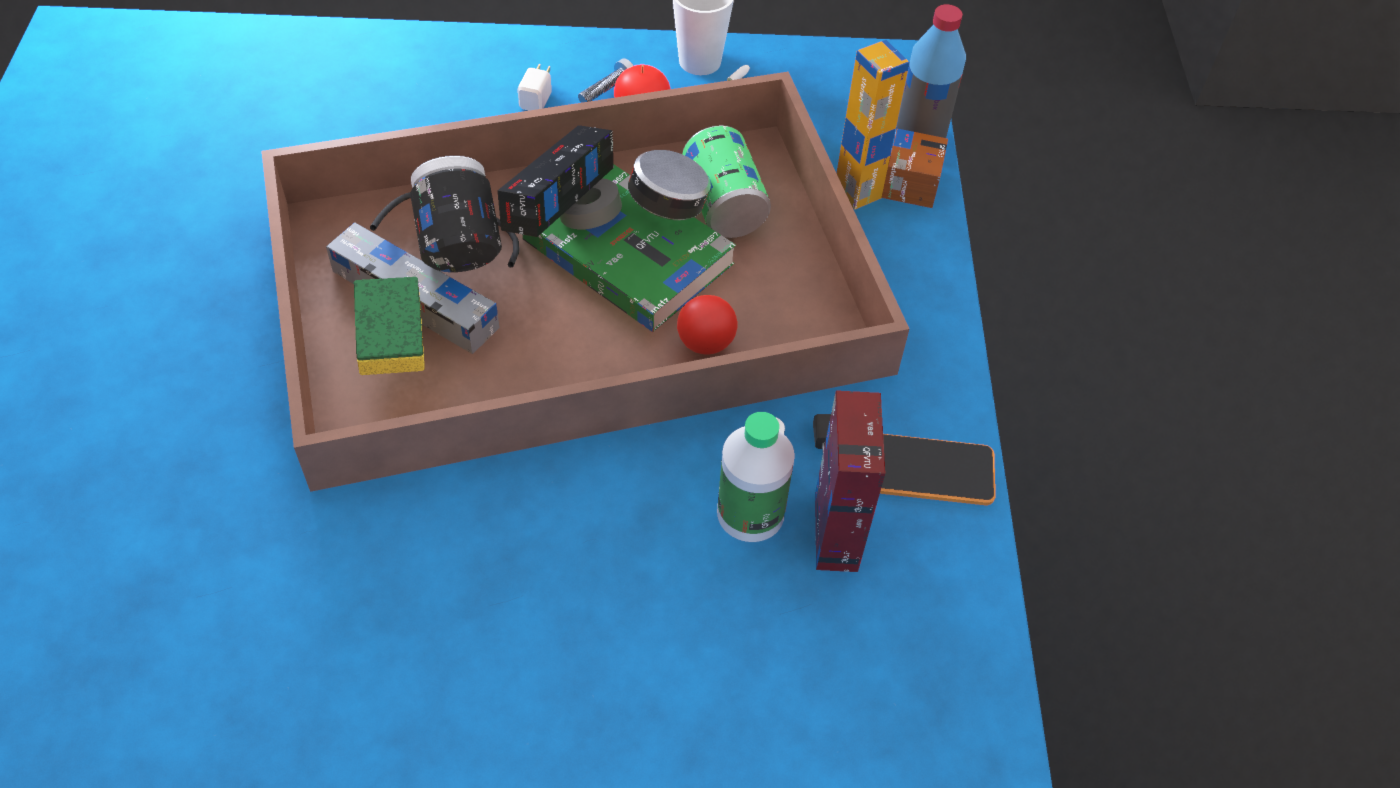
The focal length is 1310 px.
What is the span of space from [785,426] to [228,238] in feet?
2.133

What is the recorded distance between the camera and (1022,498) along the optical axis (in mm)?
2001

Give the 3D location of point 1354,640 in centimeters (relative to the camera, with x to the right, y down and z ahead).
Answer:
(93.7, 35.3, 187.8)

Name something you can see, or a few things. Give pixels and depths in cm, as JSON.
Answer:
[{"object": "box", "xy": [871, 121], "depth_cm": 140.0}]

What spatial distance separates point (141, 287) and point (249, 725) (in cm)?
53.0

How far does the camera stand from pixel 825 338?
1.295 metres

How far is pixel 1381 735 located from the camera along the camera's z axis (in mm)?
1793

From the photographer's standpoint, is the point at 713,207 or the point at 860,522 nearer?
the point at 860,522

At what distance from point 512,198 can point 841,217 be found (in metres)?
0.355

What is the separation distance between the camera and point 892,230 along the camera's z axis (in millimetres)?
1490

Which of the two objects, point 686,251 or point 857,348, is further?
point 686,251

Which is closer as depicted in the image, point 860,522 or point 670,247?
point 860,522

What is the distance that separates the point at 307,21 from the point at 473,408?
2.357 feet

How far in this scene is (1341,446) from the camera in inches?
81.99

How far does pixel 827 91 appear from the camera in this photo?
1.628 m

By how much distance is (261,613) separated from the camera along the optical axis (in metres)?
1.176

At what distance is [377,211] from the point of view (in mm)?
1473

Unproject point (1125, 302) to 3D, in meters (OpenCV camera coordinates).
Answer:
(0.729, -0.157, 2.247)
